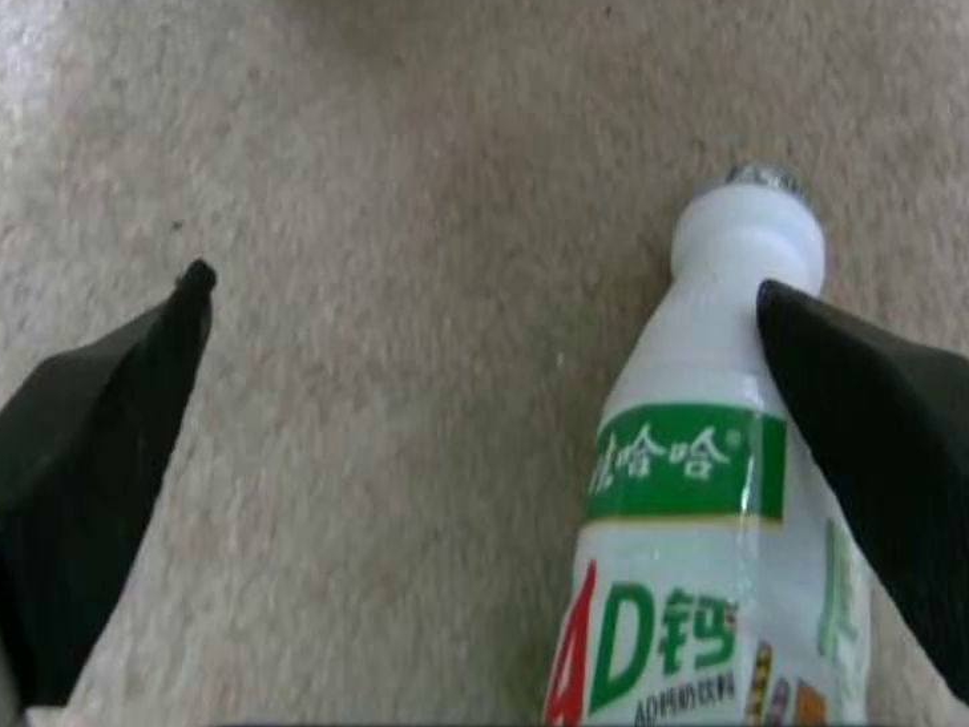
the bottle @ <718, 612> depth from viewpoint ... 3.8 inches.
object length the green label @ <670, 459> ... 1.2 inches.
